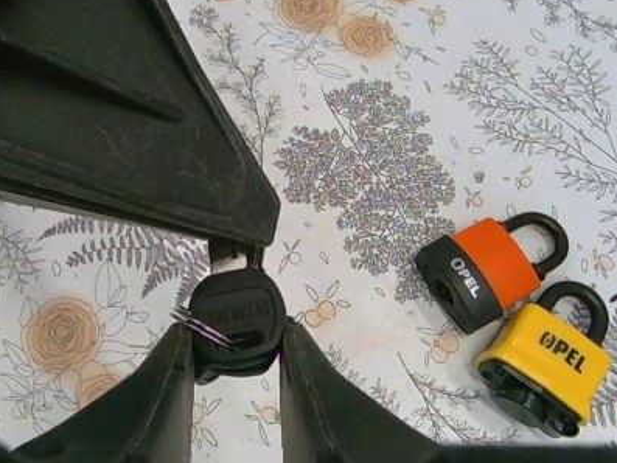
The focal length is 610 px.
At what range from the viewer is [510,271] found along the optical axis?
0.295 m

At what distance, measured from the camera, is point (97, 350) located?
0.295 m

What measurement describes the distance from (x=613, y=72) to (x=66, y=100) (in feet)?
1.062

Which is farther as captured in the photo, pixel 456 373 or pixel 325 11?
pixel 325 11

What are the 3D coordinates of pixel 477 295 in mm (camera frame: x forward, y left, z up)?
(287, -77, -30)

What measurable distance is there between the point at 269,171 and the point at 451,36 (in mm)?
134

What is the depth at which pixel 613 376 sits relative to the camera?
300 millimetres

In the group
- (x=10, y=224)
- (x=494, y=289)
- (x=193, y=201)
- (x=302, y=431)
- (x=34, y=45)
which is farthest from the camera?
(x=10, y=224)

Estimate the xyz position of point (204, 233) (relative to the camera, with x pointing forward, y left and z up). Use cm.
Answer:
(15.4, 2.7, -0.1)

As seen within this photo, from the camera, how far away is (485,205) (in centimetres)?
32.9

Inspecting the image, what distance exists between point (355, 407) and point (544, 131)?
29.2cm

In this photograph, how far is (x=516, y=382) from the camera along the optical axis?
276 mm

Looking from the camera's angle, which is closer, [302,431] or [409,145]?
[302,431]

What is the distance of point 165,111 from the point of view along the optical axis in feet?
0.452

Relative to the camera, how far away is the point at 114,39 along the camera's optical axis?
13.5 centimetres

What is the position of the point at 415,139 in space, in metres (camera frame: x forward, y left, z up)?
(0.342, -0.057, 0.050)

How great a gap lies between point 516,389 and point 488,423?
0.089ft

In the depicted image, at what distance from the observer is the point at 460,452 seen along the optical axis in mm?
37

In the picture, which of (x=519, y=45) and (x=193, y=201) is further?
(x=519, y=45)

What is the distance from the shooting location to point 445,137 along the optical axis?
34.2 cm

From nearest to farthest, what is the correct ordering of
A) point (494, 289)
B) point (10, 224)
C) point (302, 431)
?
point (302, 431), point (494, 289), point (10, 224)

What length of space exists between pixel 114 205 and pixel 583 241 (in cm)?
26.3

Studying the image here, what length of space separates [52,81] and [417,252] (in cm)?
21.1
